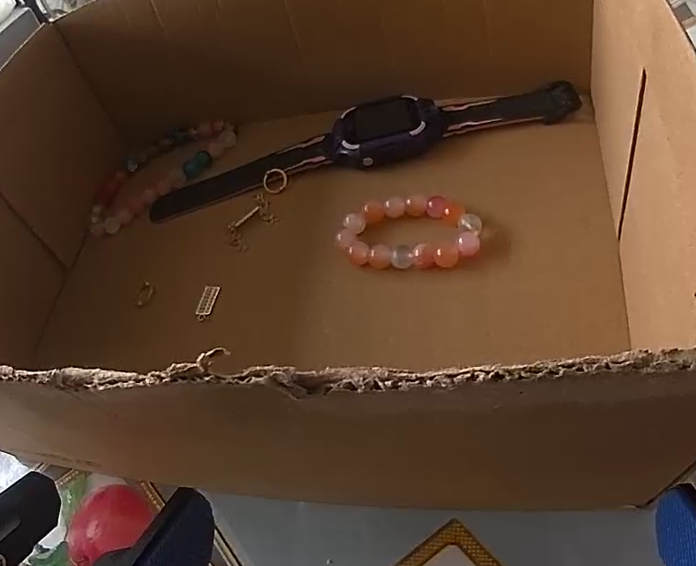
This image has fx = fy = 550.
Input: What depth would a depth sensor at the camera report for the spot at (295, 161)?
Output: 27.8 cm
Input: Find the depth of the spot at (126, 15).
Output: 26.0 cm
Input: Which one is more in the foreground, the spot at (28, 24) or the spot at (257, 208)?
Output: The spot at (257, 208)
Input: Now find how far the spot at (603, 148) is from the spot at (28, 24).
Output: 159.7 cm
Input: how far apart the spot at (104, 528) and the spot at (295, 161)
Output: 19.5 cm
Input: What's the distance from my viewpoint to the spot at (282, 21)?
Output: 25.6 cm
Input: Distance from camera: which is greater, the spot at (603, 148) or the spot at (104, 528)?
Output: The spot at (603, 148)
